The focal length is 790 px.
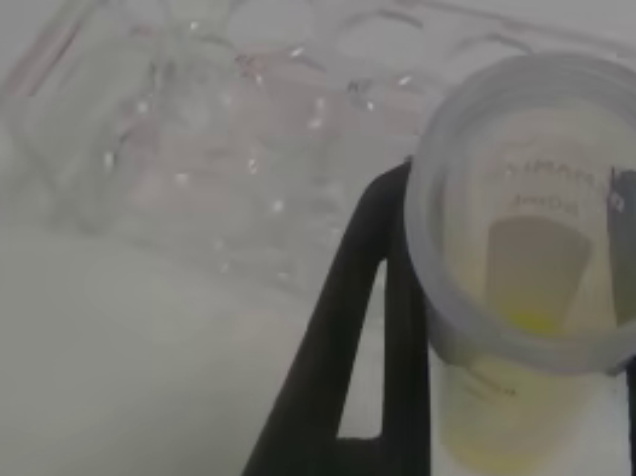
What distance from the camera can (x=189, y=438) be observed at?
0.870 feet

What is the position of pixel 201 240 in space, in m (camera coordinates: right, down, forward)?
(-0.041, 0.001, 0.301)

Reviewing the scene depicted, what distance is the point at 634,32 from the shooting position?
0.324 m

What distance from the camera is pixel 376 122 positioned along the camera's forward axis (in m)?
0.309

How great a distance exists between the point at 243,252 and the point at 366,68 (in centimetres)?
9.5

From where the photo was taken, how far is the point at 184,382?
275 millimetres

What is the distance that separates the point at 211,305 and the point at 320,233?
0.151 feet

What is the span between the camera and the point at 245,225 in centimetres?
30.0

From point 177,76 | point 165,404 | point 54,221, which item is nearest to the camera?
point 165,404

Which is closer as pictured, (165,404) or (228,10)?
(165,404)

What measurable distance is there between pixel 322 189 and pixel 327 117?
0.100 ft

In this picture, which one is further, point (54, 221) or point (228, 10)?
point (228, 10)

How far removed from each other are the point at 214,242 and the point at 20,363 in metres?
0.076

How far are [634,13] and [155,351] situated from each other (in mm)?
243

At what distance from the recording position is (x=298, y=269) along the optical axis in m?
0.288

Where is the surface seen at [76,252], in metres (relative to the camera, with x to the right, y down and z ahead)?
(-0.087, 0.005, 0.310)

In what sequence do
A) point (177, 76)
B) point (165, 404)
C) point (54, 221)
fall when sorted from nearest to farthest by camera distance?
point (165, 404), point (54, 221), point (177, 76)

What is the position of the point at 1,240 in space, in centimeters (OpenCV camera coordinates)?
(-11.7, 0.1, 31.9)

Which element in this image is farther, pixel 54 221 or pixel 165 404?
pixel 54 221

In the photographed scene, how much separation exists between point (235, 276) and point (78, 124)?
0.107 m

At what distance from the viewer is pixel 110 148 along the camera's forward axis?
0.335 metres

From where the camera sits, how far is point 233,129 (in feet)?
1.057

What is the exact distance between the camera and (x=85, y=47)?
369mm
